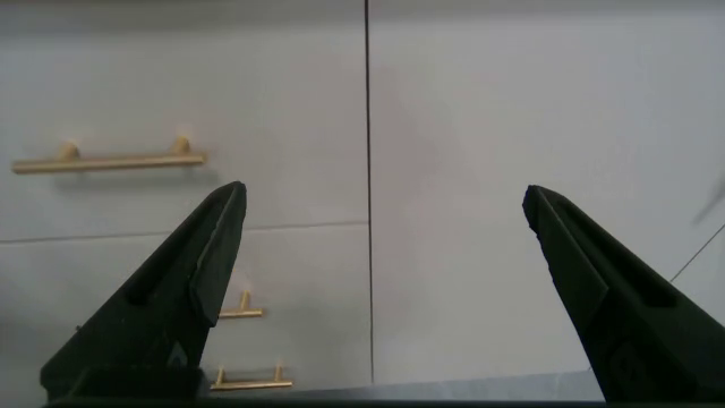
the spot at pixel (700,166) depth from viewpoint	36 cm.
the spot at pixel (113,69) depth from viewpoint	25 cm.
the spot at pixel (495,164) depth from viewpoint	34 cm.
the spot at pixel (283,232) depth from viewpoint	39 cm.
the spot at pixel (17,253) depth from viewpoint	38 cm.
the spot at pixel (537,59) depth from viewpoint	27 cm.
